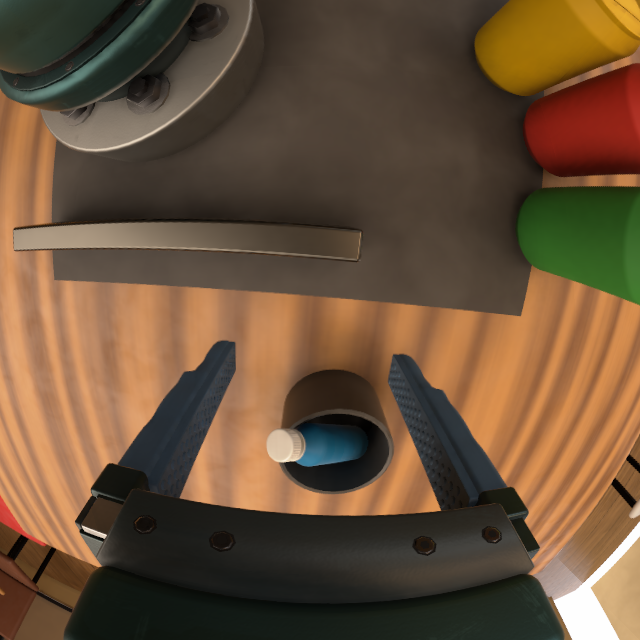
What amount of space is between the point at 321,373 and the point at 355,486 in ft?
0.267

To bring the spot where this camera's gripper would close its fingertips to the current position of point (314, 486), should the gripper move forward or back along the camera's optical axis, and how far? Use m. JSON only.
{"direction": "forward", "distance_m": 0.031}

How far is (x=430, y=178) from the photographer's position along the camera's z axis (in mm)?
184

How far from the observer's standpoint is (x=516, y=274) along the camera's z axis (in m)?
0.204

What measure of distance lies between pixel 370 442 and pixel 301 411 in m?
0.072

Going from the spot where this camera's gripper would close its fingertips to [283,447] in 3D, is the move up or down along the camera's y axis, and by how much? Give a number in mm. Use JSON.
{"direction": "down", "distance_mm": 42}

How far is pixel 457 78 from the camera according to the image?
161mm

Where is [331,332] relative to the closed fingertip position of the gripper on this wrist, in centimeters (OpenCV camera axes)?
(1.1, -1.4, 4.8)

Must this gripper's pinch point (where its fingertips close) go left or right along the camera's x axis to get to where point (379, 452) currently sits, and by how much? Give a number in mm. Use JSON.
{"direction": "right", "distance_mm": 44}

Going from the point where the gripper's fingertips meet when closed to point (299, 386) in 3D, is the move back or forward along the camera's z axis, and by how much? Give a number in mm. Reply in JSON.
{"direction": "forward", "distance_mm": 50}

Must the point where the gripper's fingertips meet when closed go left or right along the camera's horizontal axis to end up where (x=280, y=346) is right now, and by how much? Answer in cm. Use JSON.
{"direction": "left", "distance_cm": 2.3}

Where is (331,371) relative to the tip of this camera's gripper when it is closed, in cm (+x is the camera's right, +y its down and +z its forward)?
(1.1, 1.3, 5.3)

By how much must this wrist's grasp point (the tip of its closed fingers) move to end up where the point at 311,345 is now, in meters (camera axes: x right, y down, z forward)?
(-0.002, -0.005, 0.050)

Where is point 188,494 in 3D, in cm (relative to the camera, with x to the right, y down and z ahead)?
(-12.6, 16.8, 26.3)

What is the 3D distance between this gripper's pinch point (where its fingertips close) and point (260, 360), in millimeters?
65

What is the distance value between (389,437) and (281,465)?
69 millimetres

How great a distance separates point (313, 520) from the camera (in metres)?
0.054

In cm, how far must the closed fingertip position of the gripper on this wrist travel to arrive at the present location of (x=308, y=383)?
5.0

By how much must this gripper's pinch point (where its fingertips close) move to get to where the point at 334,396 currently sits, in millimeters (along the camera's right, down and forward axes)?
(12, 23, 22)

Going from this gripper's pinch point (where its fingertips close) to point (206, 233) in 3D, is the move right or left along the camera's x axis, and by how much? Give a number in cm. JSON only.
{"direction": "left", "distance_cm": 5.1}
